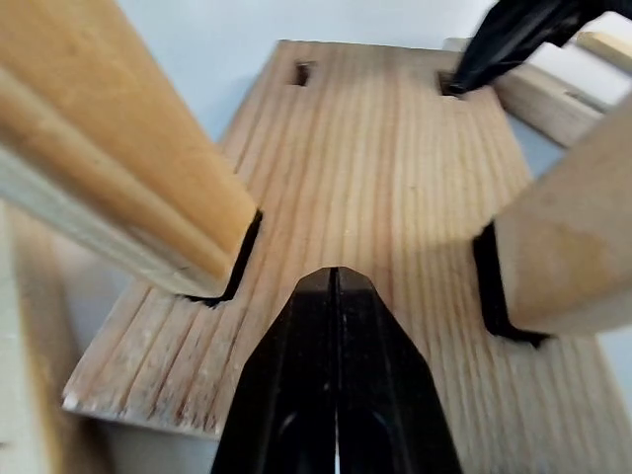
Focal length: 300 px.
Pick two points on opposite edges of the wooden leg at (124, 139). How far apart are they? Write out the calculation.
Real span ≈ 4.2 cm
Edge pixels: (25, 208), (181, 100)
Apparent span = √((181 - 25)² + (208 - 100)²) = 190 px
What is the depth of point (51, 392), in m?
0.088
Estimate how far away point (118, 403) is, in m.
0.082
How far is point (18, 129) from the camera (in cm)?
4.7
